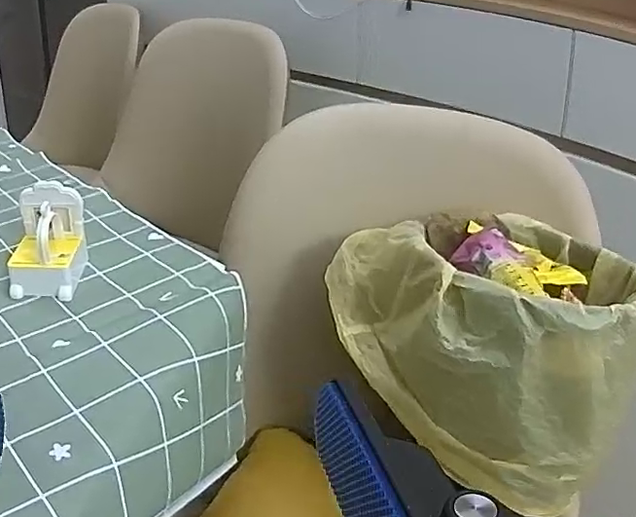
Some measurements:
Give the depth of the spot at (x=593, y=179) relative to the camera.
It's roughly 36.0 inches from the lens.

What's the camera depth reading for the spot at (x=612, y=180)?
It's about 35.2 inches away.

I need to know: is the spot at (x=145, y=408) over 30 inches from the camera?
no

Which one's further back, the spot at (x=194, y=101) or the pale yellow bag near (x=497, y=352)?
I'd go with the spot at (x=194, y=101).

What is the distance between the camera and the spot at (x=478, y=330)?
Roughly 15.5 inches.

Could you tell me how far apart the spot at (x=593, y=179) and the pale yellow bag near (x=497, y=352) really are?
I'd say 25.8 inches.

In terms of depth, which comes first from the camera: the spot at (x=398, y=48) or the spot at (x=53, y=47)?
The spot at (x=398, y=48) is closest.

